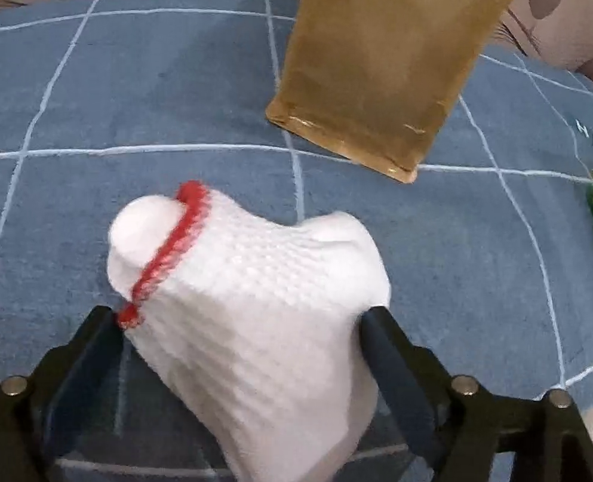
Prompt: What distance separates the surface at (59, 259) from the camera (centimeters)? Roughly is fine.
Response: 12cm.

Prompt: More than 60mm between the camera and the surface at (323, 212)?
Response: Yes.

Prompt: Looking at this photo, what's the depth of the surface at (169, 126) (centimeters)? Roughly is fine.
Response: 15cm.

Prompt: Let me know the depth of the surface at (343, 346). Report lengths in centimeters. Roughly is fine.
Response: 10cm.

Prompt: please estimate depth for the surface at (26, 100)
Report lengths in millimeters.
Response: 144mm.

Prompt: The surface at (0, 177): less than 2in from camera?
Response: No.

